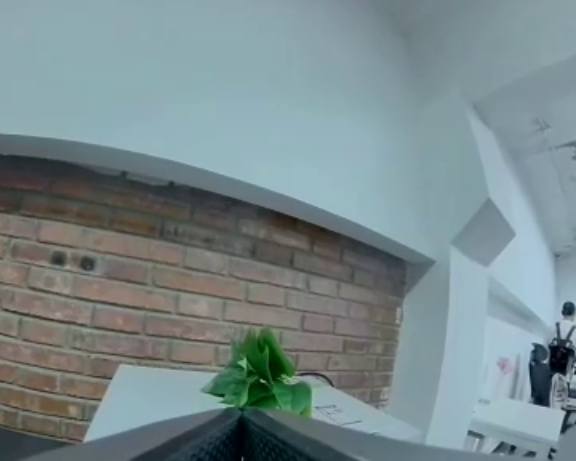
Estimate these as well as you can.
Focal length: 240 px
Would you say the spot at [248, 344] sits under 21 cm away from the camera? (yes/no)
No.
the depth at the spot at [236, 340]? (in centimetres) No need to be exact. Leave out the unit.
55
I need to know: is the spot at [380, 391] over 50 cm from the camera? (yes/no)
Yes.
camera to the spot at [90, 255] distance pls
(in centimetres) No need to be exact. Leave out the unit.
43
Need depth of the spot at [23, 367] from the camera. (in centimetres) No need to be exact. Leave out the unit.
27
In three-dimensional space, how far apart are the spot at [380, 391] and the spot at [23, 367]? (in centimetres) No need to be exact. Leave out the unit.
111
